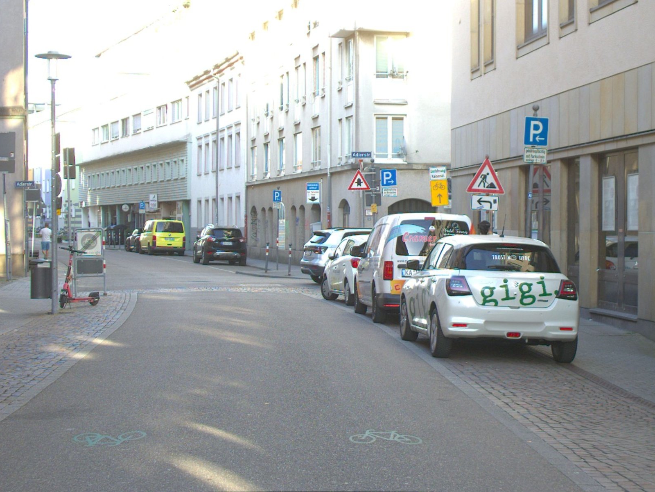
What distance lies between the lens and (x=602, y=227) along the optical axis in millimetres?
23333

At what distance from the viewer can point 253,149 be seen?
6989 cm

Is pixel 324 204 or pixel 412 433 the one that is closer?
pixel 412 433

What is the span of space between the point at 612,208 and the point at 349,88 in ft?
86.3

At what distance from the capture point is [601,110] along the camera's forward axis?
23340 millimetres

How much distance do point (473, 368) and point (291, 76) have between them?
146 feet

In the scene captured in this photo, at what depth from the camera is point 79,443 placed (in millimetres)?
10000

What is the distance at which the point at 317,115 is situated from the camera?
54385 mm

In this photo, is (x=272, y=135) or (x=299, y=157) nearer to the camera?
(x=299, y=157)

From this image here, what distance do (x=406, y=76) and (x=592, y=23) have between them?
22.6 meters

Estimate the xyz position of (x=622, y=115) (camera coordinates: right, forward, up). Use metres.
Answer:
(4.68, 22.27, 2.06)

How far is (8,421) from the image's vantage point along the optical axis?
11.4m

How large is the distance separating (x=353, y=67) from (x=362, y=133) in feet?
8.45

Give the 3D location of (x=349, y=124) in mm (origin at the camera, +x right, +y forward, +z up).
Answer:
(770, 48849, 4209)

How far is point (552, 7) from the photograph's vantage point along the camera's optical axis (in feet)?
88.2

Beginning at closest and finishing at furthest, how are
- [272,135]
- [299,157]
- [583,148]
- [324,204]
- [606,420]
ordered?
[606,420], [583,148], [324,204], [299,157], [272,135]

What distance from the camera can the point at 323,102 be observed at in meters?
53.0

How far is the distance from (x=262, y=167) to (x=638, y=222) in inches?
1797

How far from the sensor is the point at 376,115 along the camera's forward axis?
4608 cm

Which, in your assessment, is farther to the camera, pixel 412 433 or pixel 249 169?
pixel 249 169

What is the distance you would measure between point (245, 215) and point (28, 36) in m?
28.9

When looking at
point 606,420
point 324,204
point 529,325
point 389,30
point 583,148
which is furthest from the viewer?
point 324,204

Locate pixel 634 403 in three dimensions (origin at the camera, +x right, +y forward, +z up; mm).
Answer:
(2915, 13371, -1485)
